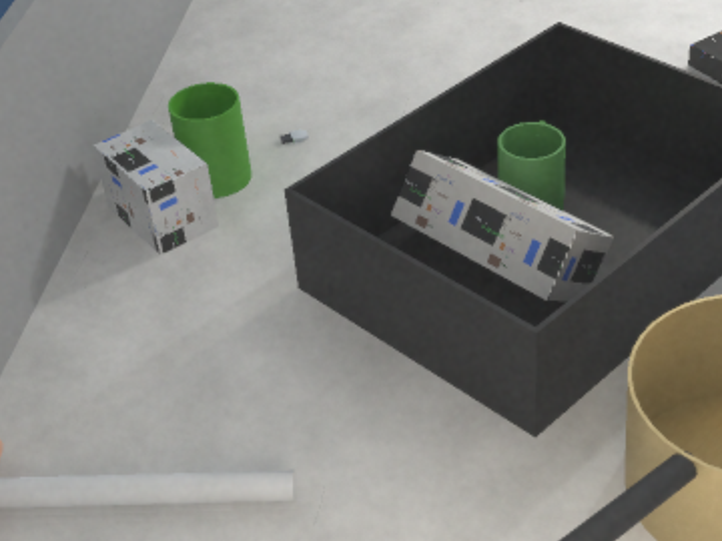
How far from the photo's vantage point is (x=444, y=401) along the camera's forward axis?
1.122m

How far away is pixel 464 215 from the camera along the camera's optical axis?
3.957 ft

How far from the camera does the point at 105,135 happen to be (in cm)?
143.7

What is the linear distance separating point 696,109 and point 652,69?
0.204 ft

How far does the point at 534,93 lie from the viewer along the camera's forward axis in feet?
4.581

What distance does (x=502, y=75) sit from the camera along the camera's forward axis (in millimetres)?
1339

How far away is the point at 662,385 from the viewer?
3.484ft

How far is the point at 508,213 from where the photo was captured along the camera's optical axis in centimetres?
117.6

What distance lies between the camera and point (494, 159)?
1.393m

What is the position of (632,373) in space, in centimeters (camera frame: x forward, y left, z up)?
(98.8, -21.1, -8.0)

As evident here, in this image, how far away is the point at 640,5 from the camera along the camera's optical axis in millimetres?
1638

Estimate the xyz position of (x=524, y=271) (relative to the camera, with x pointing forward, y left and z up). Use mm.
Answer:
(1161, -149, -1)

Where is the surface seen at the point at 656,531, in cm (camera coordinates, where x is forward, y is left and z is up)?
(98.2, -22.8, -20.1)
